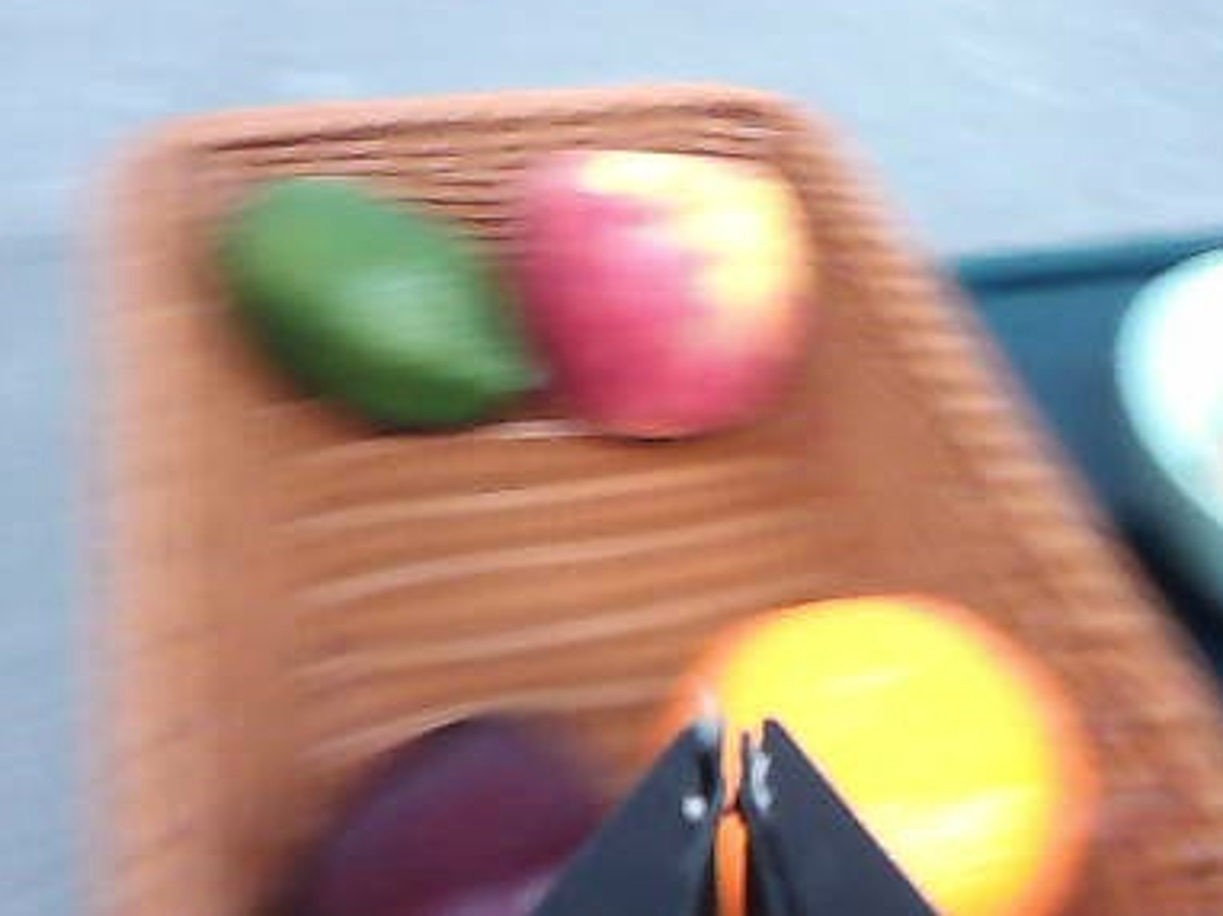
[request] Measuring x from the photo's centre, increasing to the left, is the green lime-like fruit located at column 372, row 299's horizontal error negative or positive?
A. negative B. positive
[reply] B. positive
[request] Suppose the image were accidentally flipped horizontally. Would the red apple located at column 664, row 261 then show up to the left or right of the orange located at column 936, row 725?
A. left B. right
[reply] B. right
[request] A person faces the camera. To push the red apple toward the orange located at column 936, row 725, which way should they slide it, their right or left?
A. left B. right
[reply] A. left
[request] Treating the picture as a map oriented with south at the top, which is further south: the orange located at column 936, row 725 or the green lime-like fruit located at column 372, row 299?
A. the orange B. the green lime-like fruit
[reply] B. the green lime-like fruit
